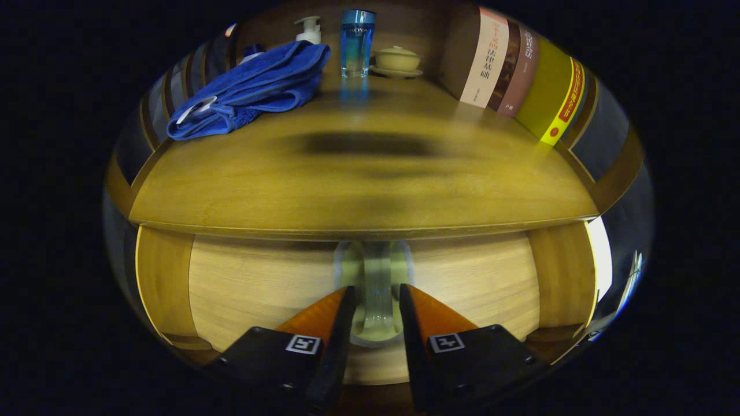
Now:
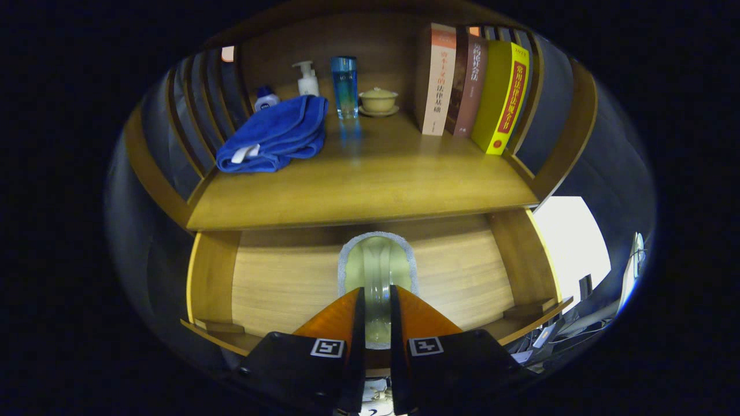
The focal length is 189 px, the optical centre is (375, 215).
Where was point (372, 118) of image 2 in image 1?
[386, 79]
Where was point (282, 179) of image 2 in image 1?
[236, 144]
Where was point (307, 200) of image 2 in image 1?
[261, 180]
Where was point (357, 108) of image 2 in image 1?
[367, 67]
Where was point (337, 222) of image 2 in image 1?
[314, 234]
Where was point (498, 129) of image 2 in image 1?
[559, 115]
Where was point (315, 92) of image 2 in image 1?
[315, 43]
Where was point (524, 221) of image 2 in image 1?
[578, 233]
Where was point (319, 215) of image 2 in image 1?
[276, 214]
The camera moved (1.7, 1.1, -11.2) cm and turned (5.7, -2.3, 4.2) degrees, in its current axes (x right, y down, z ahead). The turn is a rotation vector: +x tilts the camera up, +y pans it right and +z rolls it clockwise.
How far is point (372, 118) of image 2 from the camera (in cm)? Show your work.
Match in image 1: (386, 79)
Lens distortion: too large to triangulate
Depth by eye: about 35.7 cm
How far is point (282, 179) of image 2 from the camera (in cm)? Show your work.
Match in image 1: (236, 144)
Lens distortion: too large to triangulate
Depth by eye: about 23.1 cm
